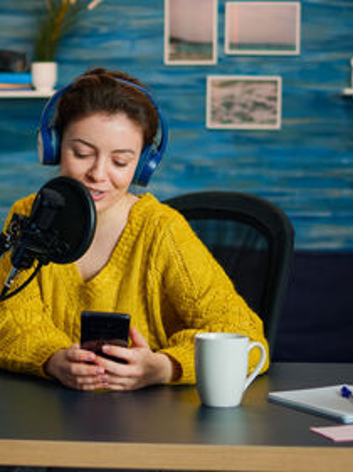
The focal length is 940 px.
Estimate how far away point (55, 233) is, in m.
1.19
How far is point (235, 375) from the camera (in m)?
1.27
